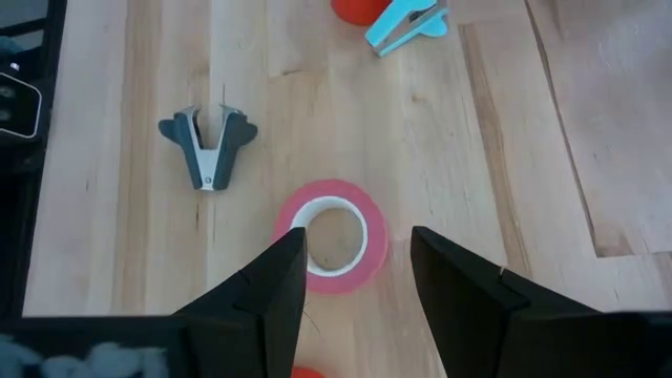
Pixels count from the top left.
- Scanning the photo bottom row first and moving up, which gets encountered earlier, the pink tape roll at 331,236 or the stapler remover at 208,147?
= the pink tape roll
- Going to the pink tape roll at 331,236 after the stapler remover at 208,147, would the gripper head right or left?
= right
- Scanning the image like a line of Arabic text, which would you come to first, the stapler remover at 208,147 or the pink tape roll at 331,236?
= the pink tape roll
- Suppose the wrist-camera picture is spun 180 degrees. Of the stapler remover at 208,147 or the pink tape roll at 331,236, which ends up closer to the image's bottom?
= the stapler remover
